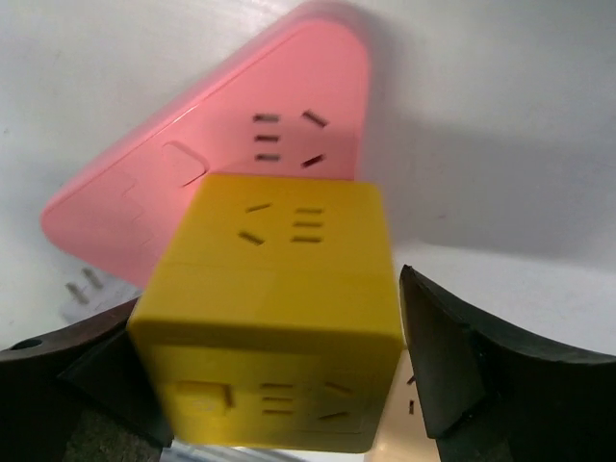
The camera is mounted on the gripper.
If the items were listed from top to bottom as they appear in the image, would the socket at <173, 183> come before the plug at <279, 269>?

yes

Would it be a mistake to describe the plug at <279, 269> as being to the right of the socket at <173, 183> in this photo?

no

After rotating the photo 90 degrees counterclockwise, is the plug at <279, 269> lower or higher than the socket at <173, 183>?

higher

